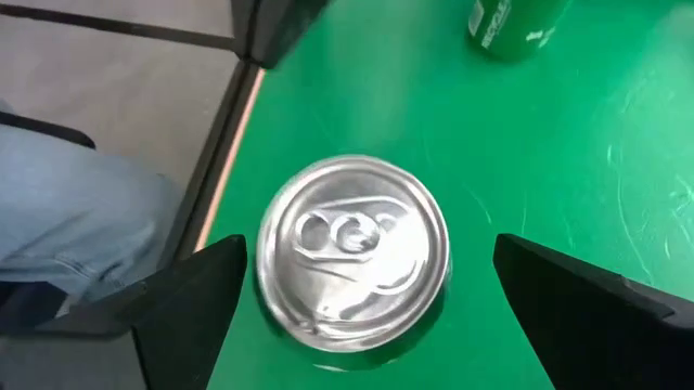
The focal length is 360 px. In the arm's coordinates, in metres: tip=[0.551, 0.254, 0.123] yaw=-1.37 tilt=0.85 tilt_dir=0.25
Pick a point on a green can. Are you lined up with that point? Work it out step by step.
Green can: pixel (355, 251)
Spot straight below the gripper: (378, 253)
Error right in the image ≈ -0.007 m
Error up in the image ≈ -0.003 m
Image right, in the arm's axes = (cos(yaw), sin(yaw)) = (cos(-1.37), sin(-1.37)) = (0.199, -0.980)
Image up, in the arm's axes = (-sin(yaw), cos(yaw)) = (0.980, 0.199)
Move = error right · image right + error up · image up = -0.007 · (0.199, -0.980) + (-0.003) · (0.980, 0.199) = (-0.004, 0.006) m
New position = tip + move = (0.551, 0.254) + (-0.004, 0.006) = (0.547, 0.260) m
Length of the move = √((-0.004)² + 0.006²) = 0.007 m
Lined up (within 0.02 m)? 0.007 < 0.02, so yes
